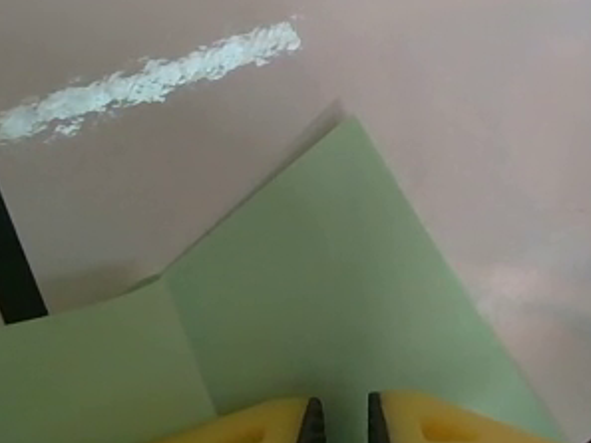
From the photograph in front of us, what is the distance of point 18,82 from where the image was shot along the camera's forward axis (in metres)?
0.074

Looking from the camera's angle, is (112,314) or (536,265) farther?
(536,265)

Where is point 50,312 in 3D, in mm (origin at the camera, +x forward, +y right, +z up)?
(79, -24, -9)

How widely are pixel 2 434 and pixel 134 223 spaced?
2.3 cm

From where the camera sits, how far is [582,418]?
0.125 metres

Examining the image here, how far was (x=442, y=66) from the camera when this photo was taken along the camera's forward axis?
3.92 inches

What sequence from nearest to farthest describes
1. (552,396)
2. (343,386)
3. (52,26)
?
(52,26), (343,386), (552,396)

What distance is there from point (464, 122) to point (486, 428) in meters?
0.041

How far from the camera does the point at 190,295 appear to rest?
8.7 cm

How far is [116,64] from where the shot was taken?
0.078m

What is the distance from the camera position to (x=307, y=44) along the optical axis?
8.9cm

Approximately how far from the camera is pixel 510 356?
115 millimetres

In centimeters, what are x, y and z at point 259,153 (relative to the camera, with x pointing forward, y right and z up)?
(8.8, -0.4, 0.8)

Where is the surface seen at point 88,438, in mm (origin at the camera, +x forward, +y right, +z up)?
(82, -21, -21)

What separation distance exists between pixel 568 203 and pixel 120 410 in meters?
0.071

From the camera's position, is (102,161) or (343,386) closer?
(102,161)

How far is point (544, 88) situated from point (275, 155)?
0.045 m

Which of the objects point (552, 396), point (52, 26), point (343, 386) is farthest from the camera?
point (552, 396)

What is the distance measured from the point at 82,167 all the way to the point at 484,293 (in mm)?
59

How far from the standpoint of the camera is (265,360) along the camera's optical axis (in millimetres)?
93

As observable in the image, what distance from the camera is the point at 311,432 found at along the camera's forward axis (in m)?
0.083

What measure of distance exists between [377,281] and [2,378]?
45 mm

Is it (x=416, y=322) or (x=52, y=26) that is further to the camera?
(x=416, y=322)
